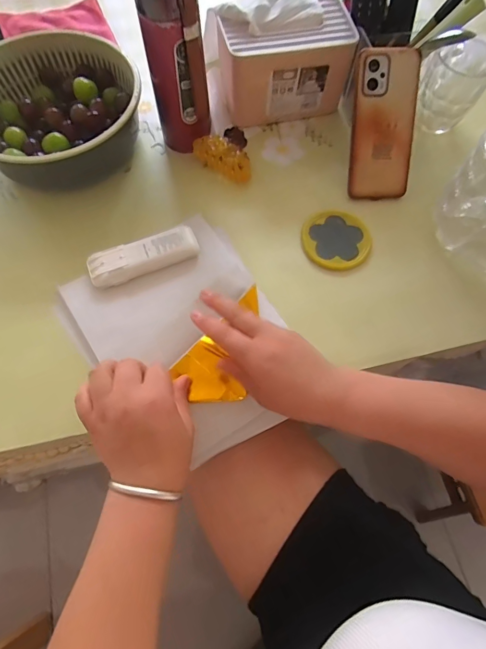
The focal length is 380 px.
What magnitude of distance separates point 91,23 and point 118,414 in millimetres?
653

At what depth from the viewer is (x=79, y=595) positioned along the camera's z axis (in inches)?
10.83

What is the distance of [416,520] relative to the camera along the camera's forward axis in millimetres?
817

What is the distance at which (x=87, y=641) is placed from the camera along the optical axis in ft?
0.857

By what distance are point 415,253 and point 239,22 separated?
14.23 inches

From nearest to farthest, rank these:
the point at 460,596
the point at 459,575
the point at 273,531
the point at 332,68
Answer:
1. the point at 273,531
2. the point at 460,596
3. the point at 332,68
4. the point at 459,575

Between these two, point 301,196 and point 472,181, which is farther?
point 301,196

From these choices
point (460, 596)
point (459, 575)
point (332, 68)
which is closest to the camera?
point (460, 596)

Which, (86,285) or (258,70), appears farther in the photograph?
(258,70)

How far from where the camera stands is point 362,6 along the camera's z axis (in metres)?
0.487

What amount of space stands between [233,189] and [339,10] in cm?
27.1

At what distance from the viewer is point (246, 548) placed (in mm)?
405

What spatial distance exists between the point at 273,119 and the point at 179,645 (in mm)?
942

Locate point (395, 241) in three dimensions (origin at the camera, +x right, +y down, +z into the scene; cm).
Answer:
(18.9, -10.2, 47.2)

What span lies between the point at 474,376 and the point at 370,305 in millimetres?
500

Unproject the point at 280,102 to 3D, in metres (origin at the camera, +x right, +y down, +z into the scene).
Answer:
(0.052, -0.304, 0.524)

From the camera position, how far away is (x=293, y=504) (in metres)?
0.398

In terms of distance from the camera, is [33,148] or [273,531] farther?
[33,148]

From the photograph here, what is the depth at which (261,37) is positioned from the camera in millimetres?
483

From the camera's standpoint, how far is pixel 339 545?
469 mm

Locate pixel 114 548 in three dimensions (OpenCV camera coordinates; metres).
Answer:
(-0.099, 0.171, 0.293)

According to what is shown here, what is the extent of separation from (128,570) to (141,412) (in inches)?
4.61

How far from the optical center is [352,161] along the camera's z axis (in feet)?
1.598
